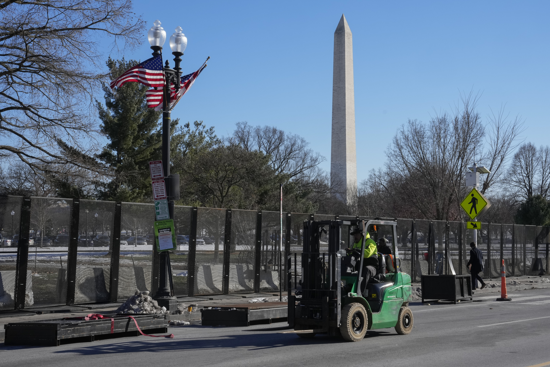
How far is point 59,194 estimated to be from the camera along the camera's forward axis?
29.6 m

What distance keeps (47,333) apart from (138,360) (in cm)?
222

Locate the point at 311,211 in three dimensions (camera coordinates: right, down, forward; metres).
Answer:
(3.53, 2.78, 51.66)

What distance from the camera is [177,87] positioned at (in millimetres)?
13062

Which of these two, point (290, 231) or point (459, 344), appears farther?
point (290, 231)

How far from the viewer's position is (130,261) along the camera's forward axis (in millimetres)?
13930

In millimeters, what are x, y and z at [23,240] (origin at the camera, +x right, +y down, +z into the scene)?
(-5646, 1290, 11906)

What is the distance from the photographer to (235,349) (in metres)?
8.58

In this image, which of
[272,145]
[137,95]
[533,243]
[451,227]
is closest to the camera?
[451,227]

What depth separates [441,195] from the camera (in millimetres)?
28453

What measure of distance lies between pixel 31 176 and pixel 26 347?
12.7 meters

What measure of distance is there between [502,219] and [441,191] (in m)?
35.5

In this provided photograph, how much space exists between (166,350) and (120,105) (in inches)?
1153

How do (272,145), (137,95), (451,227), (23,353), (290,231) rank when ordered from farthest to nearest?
1. (272,145)
2. (137,95)
3. (451,227)
4. (290,231)
5. (23,353)

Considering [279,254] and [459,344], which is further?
[279,254]

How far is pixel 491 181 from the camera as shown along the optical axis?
95.7ft

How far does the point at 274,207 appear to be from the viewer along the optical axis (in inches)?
1722

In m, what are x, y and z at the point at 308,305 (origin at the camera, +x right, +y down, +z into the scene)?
(0.59, 2.13, 9.23)

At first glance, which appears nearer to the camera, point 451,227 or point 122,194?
point 451,227

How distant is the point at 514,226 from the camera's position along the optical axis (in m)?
27.3

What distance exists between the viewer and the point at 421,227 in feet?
72.6

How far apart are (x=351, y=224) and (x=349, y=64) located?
120 ft

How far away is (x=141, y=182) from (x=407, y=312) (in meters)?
26.4
